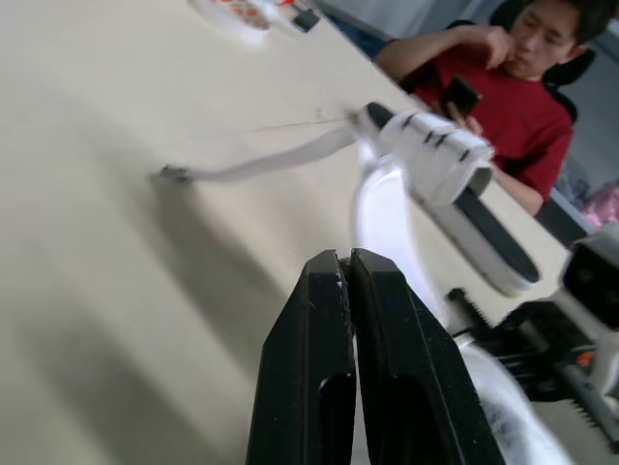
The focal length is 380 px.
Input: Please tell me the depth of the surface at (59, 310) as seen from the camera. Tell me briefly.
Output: 14.3 cm from the camera.
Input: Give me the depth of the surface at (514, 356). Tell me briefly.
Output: The surface at (514, 356) sits about 21.8 cm away.
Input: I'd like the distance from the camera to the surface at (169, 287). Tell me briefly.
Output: It's roughly 17.5 cm from the lens.
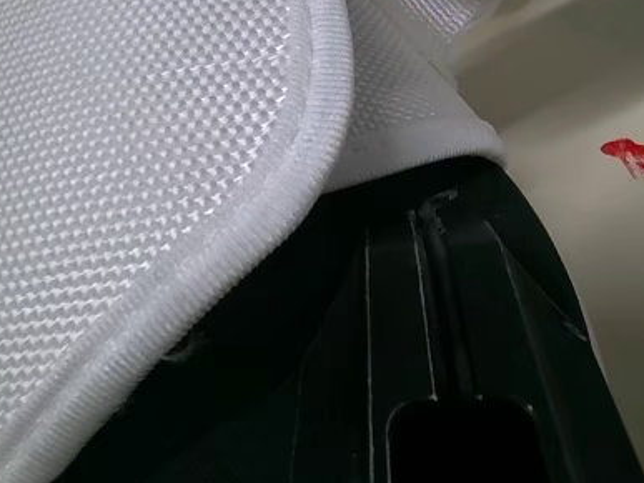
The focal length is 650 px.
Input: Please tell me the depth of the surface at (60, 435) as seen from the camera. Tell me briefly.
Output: 7.2 cm from the camera.
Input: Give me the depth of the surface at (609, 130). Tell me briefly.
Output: The surface at (609, 130) sits about 13.8 cm away.
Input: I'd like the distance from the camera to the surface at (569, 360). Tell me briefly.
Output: It's roughly 6.1 cm from the lens.
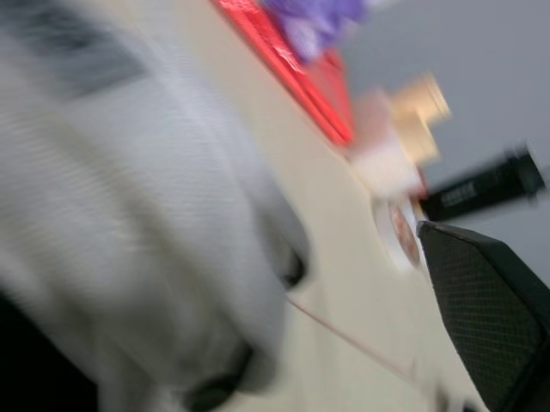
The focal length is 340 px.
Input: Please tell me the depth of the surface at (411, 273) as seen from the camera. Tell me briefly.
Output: 40.0 cm from the camera.
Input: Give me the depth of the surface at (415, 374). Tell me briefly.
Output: The surface at (415, 374) sits about 29.3 cm away.
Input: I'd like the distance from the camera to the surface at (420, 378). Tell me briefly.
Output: It's roughly 29.8 cm from the lens.
